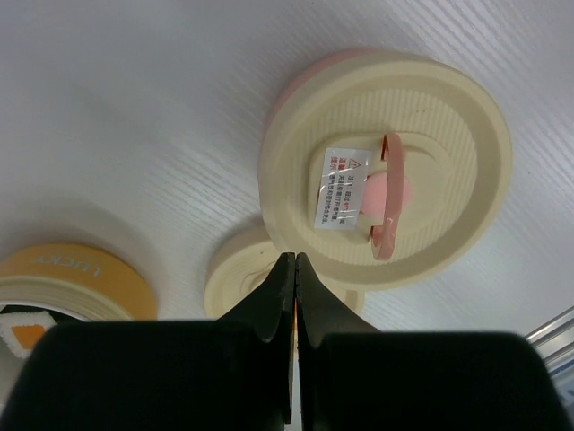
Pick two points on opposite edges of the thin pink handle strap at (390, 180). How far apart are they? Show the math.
Real span: about 5.7 cm
Edges: (381, 259), (397, 133)
Span in the image = sqrt((397 - 381)^2 + (259 - 133)^2) = 127 px
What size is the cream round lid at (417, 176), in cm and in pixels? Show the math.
Real span: about 11.6 cm
Edges: (260, 154), (506, 189)
Span in the image = sqrt((506 - 260)^2 + (189 - 154)^2) = 248 px
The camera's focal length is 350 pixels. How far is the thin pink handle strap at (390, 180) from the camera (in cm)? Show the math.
Distance from the camera = focal length * real span / span in the image = 350 * 5.7 / 127 = 15.7 cm
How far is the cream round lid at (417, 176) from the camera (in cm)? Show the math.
Distance from the camera = focal length * real span / span in the image = 350 * 11.6 / 248 = 16.4 cm
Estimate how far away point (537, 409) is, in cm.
2.9
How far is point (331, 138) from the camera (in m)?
0.148
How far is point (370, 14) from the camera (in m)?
0.175
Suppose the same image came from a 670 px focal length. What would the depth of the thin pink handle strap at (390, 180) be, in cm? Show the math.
Distance from the camera = focal length * real span / span in the image = 670 * 5.7 / 127 = 30.1 cm
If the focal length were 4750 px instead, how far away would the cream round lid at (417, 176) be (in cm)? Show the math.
Distance from the camera = focal length * real span / span in the image = 4750 * 11.6 / 248 = 222.2 cm
